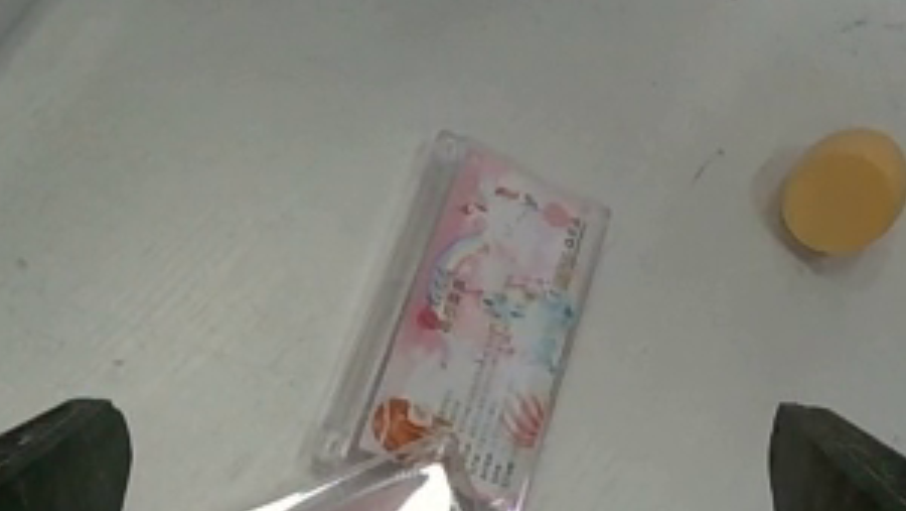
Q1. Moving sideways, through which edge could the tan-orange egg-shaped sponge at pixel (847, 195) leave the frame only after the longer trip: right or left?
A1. left

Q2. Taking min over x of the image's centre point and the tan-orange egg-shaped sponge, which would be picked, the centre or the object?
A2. the centre

